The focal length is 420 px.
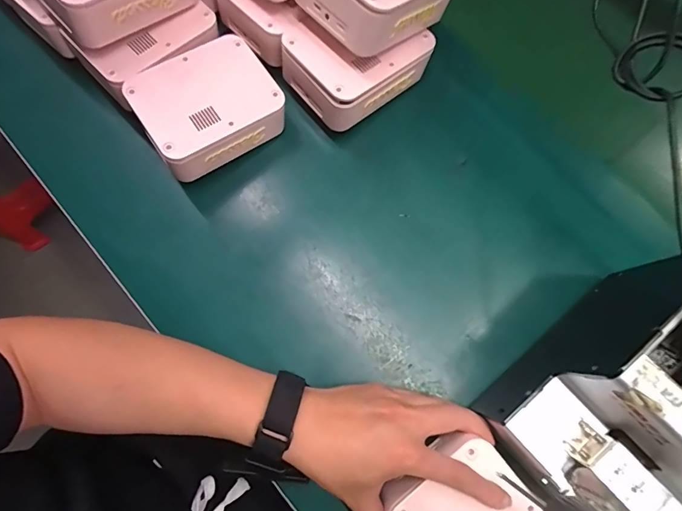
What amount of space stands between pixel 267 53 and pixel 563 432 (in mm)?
415

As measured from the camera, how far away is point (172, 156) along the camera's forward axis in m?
0.364

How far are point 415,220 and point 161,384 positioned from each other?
0.887ft

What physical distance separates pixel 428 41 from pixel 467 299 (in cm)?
25.1

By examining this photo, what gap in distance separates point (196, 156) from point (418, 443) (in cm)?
30.1

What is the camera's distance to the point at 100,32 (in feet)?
1.196

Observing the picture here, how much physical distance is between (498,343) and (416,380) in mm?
83

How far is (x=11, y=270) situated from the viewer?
4.519 feet

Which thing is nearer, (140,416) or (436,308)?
(140,416)

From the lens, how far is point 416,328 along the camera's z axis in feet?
1.297

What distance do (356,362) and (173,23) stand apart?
1.228 feet

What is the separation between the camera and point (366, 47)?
0.365 metres

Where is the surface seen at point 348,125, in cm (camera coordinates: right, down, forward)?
(0.6, -12.8, 41.2)

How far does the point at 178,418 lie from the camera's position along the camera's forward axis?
12.19 inches

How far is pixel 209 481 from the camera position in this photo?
15.41 inches

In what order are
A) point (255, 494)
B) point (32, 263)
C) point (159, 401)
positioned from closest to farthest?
point (159, 401), point (255, 494), point (32, 263)

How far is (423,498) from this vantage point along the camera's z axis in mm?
304

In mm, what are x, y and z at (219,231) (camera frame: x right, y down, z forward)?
(-143, -27, 479)

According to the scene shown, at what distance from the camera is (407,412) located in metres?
0.308

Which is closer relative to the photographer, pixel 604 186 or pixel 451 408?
pixel 451 408

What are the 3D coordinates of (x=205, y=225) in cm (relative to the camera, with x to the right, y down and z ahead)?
(-15.9, -3.5, 48.1)

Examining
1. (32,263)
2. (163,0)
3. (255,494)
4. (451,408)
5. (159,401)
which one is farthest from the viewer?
(32,263)

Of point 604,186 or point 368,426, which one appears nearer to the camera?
point 368,426
